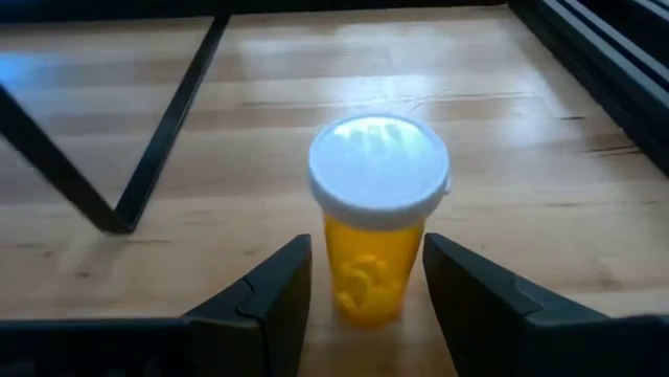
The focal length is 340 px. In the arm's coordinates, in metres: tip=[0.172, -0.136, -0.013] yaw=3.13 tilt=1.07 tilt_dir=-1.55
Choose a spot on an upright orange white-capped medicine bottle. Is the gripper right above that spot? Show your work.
Upright orange white-capped medicine bottle: at (376, 214)
Going straight down, the gripper lands at: (373, 246)
Offset right in the image: about -0.001 m
Offset up in the image: about -0.020 m, ignoring height (the point only appears above the landing spot because of the viewpoint)
Image right, in the arm's axes = (cos(yaw), sin(yaw)) = (cos(3.13), sin(3.13)) = (-1.000, 0.012)
Image up, in the arm's axes = (-sin(yaw), cos(yaw)) = (-0.012, -1.000)
Move = offset right * image right + offset up * image up = -0.001 * (-1.000, 0.012) + (-0.020) * (-0.012, -1.000) = (0.001, 0.020) m
Target = tip + move = (0.172, -0.136) + (0.001, 0.020) = (0.173, -0.116) m
Length of the move = sqrt(0.001^2 + 0.020^2) = 0.02002 m
Lined up (within 0.02 m)? 0.02002 >= 0.02, so no
